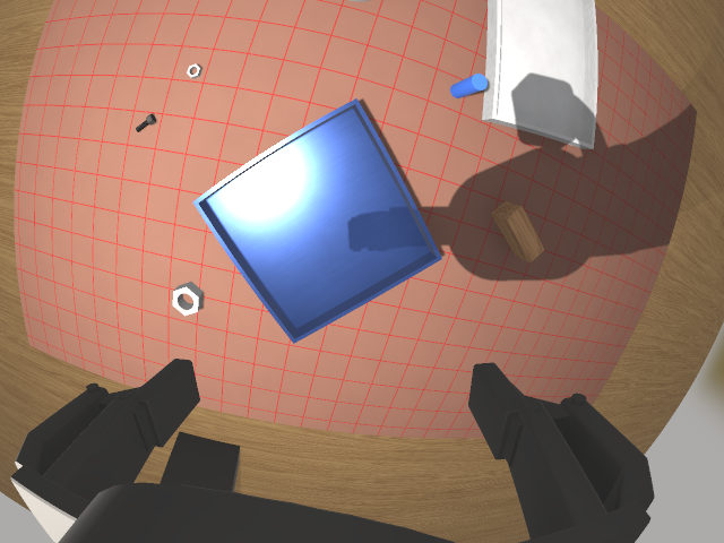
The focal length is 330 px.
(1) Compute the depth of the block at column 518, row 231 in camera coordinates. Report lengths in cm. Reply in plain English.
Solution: The distance between the lens and the block at column 518, row 231 is 39.9 centimetres.
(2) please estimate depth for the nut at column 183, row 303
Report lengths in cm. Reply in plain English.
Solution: The range from the camera to the nut at column 183, row 303 is 41.0 centimetres.
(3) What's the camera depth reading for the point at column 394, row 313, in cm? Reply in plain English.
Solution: The point at column 394, row 313 appears at a camera distance of 46.6 centimetres.
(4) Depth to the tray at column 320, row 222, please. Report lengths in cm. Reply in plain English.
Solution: By my estimate, the tray at column 320, row 222 is 40.6 centimetres from the camera.
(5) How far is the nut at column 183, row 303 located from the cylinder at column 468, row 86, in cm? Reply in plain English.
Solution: The distance from the nut at column 183, row 303 to the cylinder at column 468, row 86 is 45.7 centimetres.
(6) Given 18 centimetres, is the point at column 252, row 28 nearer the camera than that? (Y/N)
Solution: N
